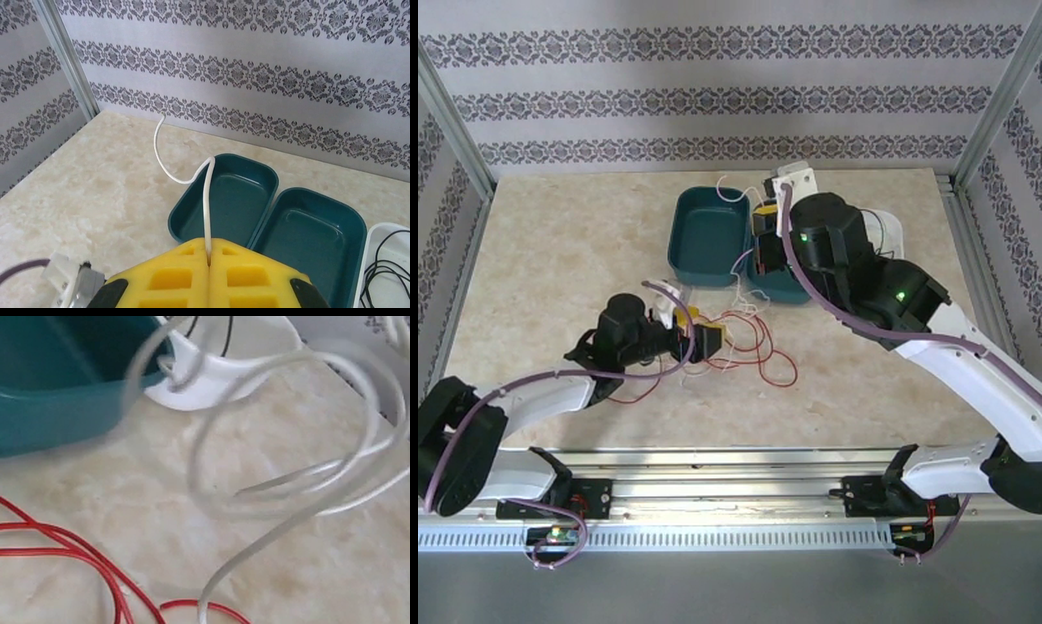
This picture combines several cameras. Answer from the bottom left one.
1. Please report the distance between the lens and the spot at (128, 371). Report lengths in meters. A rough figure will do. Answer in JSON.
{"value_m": 0.34}
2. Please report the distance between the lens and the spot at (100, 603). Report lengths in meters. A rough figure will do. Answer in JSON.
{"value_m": 0.25}
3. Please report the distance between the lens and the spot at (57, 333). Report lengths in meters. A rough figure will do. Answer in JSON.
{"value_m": 0.37}
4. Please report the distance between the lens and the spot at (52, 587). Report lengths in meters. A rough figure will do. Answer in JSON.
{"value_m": 0.25}
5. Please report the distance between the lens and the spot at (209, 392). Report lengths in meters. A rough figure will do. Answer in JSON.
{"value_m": 0.38}
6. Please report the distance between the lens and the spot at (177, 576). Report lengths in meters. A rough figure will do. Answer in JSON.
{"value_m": 0.29}
